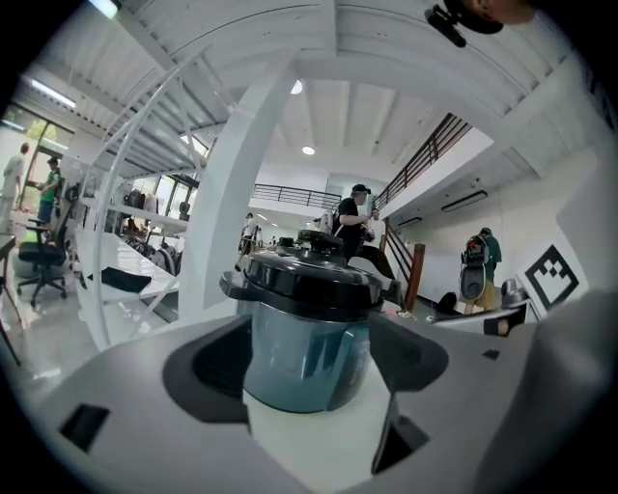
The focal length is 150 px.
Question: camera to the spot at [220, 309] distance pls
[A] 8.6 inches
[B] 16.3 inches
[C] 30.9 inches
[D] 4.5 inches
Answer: [B] 16.3 inches

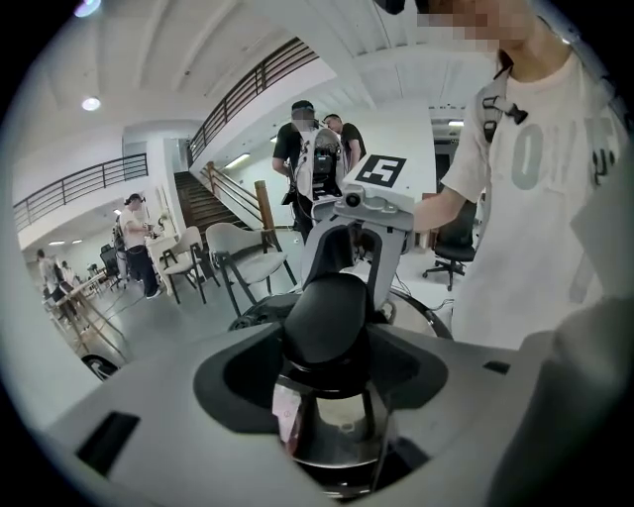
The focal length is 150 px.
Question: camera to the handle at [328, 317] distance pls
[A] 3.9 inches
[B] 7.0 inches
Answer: [A] 3.9 inches

